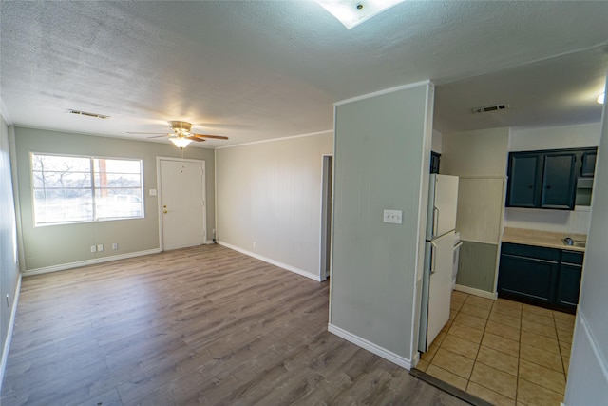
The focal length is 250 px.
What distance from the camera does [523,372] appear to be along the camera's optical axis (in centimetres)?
225

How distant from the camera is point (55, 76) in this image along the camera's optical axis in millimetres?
2031

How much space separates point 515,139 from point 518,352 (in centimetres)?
296

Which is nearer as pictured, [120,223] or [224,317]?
[224,317]

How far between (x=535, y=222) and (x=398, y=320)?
3.16 m

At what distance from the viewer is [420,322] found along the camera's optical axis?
7.82ft

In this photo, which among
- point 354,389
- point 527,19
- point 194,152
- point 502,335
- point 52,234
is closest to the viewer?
point 527,19

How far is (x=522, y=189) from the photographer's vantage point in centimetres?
362

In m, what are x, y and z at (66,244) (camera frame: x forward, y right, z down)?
(4.53, -4.31, 0.76)

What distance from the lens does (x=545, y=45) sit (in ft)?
4.85

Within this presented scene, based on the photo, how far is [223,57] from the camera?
169 cm

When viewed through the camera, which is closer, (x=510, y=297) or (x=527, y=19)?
(x=527, y=19)

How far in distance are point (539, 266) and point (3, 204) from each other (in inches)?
254

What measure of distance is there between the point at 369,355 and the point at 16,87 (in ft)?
13.6

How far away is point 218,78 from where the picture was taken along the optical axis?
6.69 feet

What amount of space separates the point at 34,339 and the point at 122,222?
2.89 m

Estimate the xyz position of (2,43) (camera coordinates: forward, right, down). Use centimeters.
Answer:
(152, -184, -97)

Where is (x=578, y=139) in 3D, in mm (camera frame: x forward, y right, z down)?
(3355, 3680, -855)

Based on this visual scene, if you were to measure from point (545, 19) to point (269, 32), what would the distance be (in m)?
1.41

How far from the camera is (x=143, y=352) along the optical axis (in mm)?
2451

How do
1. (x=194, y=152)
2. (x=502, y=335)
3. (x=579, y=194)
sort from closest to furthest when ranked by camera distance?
1. (x=502, y=335)
2. (x=579, y=194)
3. (x=194, y=152)

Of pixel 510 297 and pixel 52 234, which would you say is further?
pixel 52 234

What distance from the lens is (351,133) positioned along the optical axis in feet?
8.34
